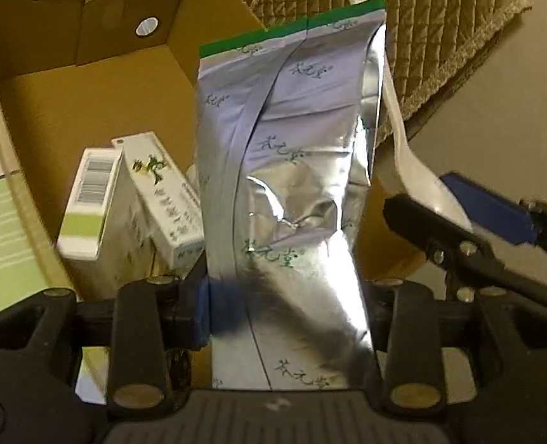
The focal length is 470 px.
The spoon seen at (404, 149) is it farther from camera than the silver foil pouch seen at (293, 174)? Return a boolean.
True
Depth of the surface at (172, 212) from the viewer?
33.6 cm
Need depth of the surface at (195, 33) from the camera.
43.1 cm
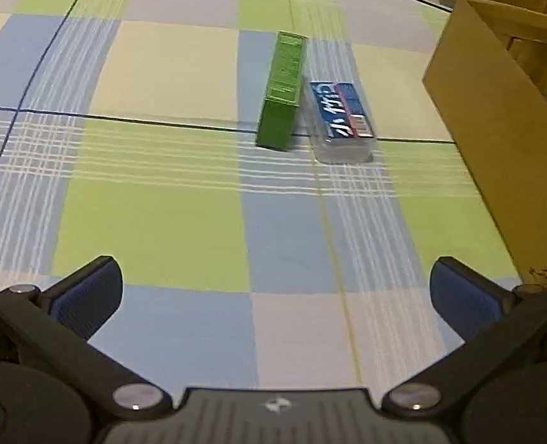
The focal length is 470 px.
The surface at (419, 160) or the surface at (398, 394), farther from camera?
The surface at (419, 160)
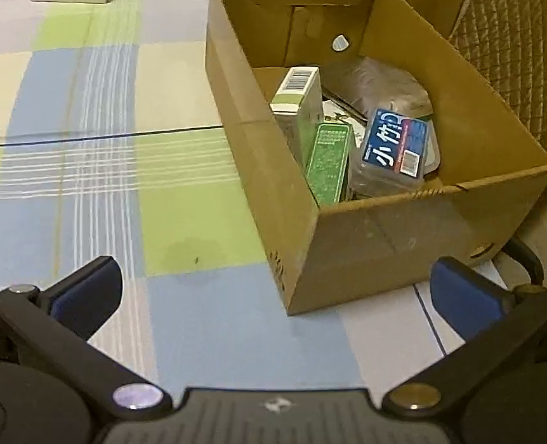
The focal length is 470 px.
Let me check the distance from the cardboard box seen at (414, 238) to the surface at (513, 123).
14.5 cm
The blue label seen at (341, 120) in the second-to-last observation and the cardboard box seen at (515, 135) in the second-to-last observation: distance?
16.7 cm
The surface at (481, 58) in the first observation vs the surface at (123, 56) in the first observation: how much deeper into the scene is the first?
24.1 cm
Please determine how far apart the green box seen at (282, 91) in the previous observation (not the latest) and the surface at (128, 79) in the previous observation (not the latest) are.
17.1 cm
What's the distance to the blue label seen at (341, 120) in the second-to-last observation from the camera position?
43.7 cm
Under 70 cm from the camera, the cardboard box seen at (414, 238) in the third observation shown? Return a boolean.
True
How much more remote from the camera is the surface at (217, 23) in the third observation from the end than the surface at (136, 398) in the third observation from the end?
33.4 cm
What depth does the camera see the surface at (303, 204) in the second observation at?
41.1 cm
